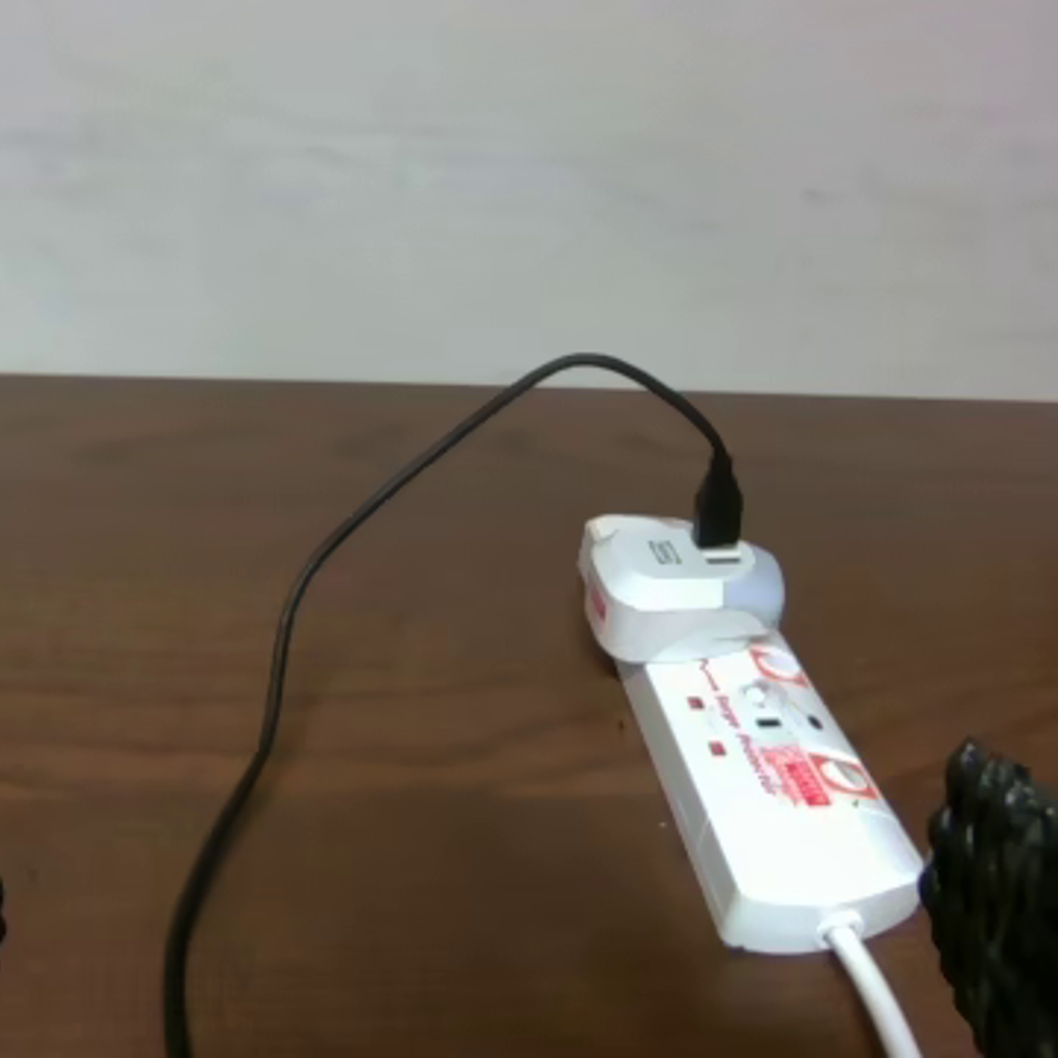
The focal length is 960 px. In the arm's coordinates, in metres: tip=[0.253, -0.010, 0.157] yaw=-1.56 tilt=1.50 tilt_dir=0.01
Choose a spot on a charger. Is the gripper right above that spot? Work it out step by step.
Charger: at (656, 580)
Where the gripper would land: below the image
Error right in the image ≈ 0.082 m
Error up in the image ≈ 0.225 m
Image right, in the arm's axes = (cos(yaw), sin(yaw)) = (cos(-1.56), sin(-1.56)) = (0.011, -1.000)
Image up, in the arm's axes = (-sin(yaw), cos(yaw)) = (1.000, 0.011)
Move = error right · image right + error up · image up = 0.082 · (0.011, -1.000) + 0.225 · (1.000, 0.011) = (0.226, -0.080) m
Target = tip + move = (0.253, -0.010) + (0.226, -0.080) = (0.479, -0.090) m
Distance to move = √(0.226² + (-0.080)²) = 0.240 m
Lined up (within 0.02 m)? 0.240 ≥ 0.02, so no
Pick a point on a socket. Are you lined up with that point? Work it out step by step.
Socket: at (756, 765)
Where the gripper would land: below the image
Error right in the image ≈ 0.110 m
Error up in the image ≈ 0.168 m
Image right, in the arm's axes = (cos(yaw), sin(yaw)) = (cos(-1.56), sin(-1.56)) = (0.011, -1.000)
Image up, in the arm's axes = (-sin(yaw), cos(yaw)) = (1.000, 0.011)
Move = error right · image right + error up · image up = 0.110 · (0.011, -1.000) + 0.168 · (1.000, 0.011) = (0.169, -0.108) m
Target = tip + move = (0.253, -0.010) + (0.169, -0.108) = (0.422, -0.118) m
Distance to move = √(0.169² + (-0.108)²) = 0.201 m
Lined up (within 0.02 m)? 0.201 ≥ 0.02, so no
